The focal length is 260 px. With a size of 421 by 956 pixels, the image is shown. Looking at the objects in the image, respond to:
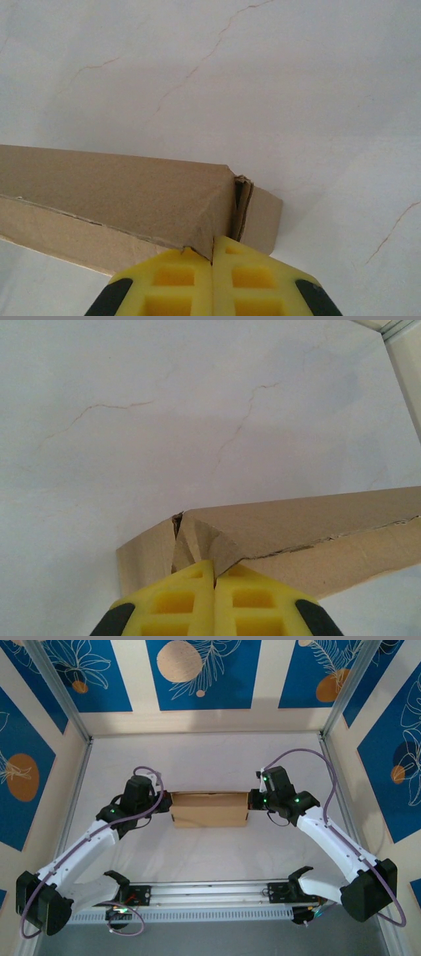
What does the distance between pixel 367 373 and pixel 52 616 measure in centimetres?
69.7

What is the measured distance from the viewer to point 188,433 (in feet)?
1.04

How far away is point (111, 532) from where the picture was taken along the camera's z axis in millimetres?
247

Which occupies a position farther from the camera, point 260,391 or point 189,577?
point 260,391

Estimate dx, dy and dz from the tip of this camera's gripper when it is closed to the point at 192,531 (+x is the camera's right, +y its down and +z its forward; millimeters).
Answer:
(-9, -14, 8)

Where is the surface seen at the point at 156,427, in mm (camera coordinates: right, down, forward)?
(-63, -58, 300)

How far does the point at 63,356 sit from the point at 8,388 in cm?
6.5

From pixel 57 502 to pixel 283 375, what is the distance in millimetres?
383

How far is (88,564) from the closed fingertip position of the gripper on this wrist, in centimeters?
18.3

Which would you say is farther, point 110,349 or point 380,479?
point 380,479

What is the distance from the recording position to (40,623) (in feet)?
0.67

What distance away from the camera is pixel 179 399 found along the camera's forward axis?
326 millimetres

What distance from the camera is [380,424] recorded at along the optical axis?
53.7 centimetres

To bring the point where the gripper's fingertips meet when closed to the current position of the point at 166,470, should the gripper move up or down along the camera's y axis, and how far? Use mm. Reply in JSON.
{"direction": "up", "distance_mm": 42}

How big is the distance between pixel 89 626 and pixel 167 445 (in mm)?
192

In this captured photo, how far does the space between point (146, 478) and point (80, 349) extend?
160mm

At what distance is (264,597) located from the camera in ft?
0.23

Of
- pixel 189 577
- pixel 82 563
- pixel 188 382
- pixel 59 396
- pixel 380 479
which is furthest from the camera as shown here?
pixel 380 479

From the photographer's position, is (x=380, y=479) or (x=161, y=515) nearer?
(x=161, y=515)

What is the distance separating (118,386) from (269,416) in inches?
8.57

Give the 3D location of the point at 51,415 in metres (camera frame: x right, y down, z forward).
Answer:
(-0.156, -0.061, 0.252)

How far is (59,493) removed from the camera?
0.24 meters

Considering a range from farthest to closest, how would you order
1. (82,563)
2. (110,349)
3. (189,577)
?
(110,349)
(82,563)
(189,577)

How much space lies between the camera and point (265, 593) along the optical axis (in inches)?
2.75

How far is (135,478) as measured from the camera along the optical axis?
0.895ft

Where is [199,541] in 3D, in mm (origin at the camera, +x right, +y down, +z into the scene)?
(-4, 24, 97)

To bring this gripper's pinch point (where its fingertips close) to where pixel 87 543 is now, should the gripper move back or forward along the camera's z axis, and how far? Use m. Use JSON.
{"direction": "forward", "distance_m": 0.142}
